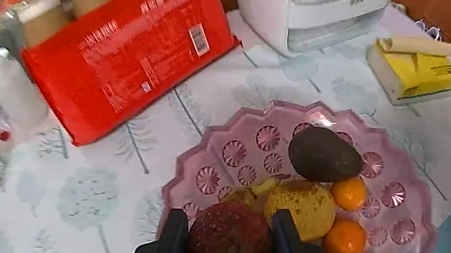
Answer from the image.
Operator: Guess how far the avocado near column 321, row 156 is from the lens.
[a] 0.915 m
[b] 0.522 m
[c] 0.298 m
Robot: [c]
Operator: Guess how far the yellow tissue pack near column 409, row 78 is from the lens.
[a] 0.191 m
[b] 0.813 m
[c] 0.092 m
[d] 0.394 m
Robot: [d]
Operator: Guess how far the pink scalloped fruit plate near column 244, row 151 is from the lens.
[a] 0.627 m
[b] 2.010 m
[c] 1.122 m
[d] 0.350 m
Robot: [d]
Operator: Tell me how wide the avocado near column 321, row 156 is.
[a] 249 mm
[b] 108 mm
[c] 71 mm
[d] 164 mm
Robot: [c]
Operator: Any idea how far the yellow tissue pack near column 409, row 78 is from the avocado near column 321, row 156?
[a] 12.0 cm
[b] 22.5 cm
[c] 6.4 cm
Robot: [b]
